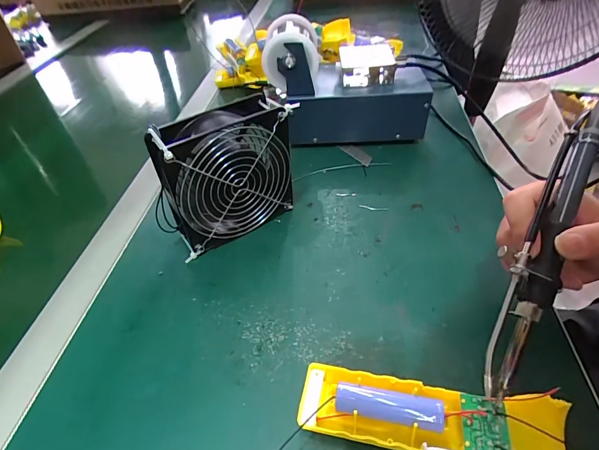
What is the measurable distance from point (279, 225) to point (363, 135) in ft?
0.589

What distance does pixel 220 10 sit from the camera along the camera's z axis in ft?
3.737

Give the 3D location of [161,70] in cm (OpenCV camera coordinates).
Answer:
(-46.7, -52.2, 120.9)

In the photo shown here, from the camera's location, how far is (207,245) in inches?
14.02

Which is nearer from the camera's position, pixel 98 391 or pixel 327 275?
pixel 98 391

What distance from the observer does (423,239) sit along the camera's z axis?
362 millimetres

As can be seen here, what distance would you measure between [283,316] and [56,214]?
851mm

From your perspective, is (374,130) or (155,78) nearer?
(374,130)

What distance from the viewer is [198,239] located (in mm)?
347

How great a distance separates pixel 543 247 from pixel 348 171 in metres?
0.252

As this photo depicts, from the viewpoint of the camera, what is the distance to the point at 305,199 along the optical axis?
0.411m

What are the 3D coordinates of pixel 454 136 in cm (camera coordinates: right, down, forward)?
(20.3, -11.5, 47.1)

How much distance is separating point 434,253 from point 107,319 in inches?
11.96

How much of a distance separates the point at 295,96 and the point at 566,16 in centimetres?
46.3

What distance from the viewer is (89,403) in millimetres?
263

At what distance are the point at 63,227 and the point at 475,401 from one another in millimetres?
995

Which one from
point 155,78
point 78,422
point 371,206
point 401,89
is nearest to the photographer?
point 78,422

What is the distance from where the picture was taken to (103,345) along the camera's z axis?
0.948 ft

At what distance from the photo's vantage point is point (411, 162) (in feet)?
1.474

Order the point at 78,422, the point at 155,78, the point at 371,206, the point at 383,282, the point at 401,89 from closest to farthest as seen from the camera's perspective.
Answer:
the point at 78,422
the point at 383,282
the point at 371,206
the point at 401,89
the point at 155,78

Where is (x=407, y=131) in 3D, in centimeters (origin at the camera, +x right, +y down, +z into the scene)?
(14.1, -12.1, 46.7)

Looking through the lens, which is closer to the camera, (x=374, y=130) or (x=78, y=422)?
(x=78, y=422)

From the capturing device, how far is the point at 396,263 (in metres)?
0.339
